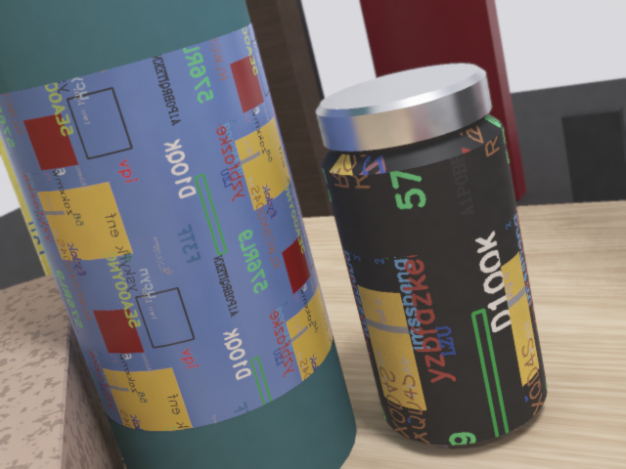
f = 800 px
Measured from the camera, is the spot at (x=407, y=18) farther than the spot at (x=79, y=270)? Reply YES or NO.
YES

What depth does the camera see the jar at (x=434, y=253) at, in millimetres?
249

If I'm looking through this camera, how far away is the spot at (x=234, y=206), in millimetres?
244

